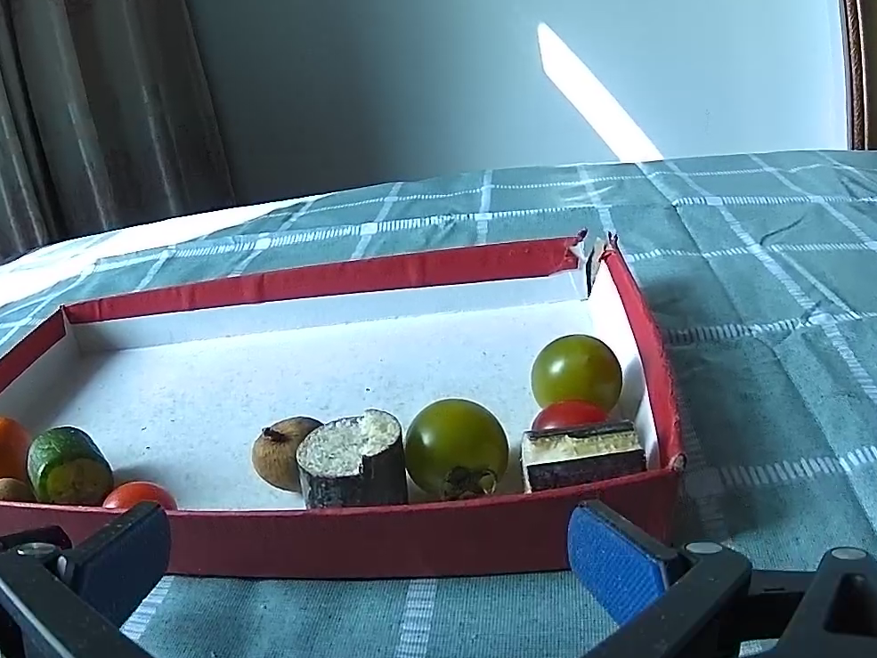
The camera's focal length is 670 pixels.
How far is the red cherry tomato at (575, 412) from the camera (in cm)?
22.7
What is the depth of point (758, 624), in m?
0.07
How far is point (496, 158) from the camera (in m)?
1.14
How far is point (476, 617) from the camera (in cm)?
17.4
